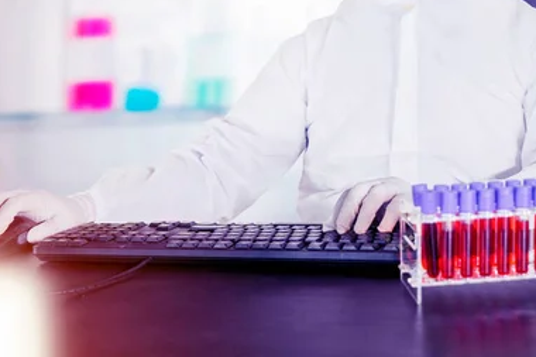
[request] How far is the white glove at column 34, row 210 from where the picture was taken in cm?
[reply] I'd say 142 cm.
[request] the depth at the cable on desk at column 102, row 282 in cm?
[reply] Estimated at 123 cm.
